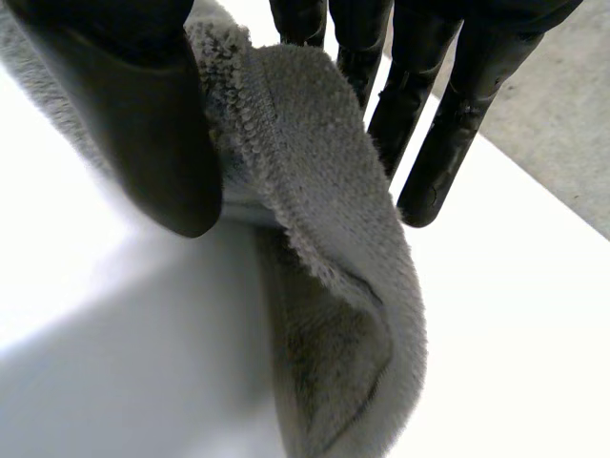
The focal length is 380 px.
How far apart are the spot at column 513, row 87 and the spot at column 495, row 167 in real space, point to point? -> 14.4 centimetres.
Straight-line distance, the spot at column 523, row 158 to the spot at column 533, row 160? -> 1.4 centimetres.
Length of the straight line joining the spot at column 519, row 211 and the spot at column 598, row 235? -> 18.3 centimetres.
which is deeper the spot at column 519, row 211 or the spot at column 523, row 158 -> The spot at column 523, row 158.
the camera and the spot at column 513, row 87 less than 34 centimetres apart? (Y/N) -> N.
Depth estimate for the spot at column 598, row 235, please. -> 55.5 centimetres.
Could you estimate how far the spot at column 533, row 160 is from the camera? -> 59.1 centimetres.
